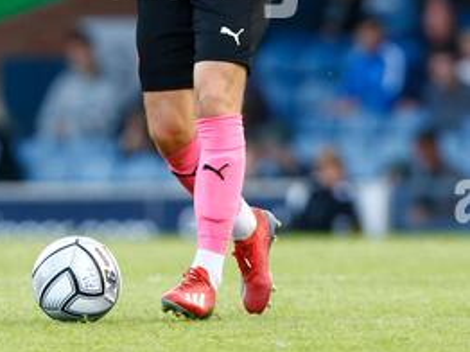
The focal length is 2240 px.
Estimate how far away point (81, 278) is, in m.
7.488
